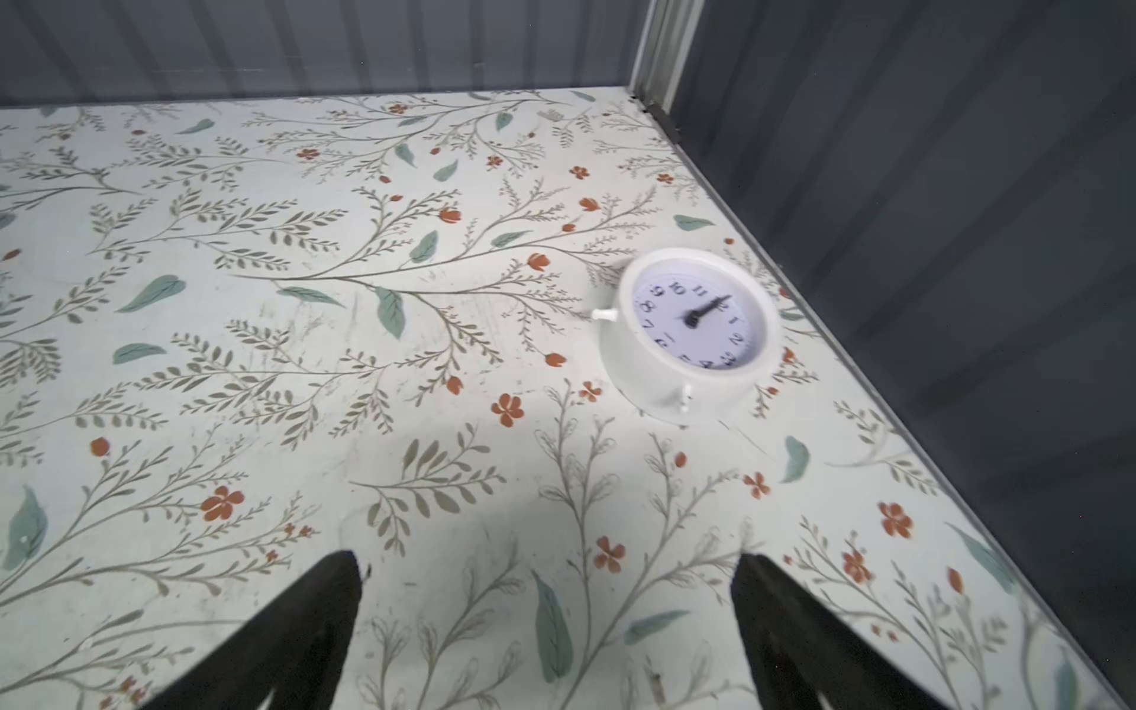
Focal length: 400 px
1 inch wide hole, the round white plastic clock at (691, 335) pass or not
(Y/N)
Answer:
N
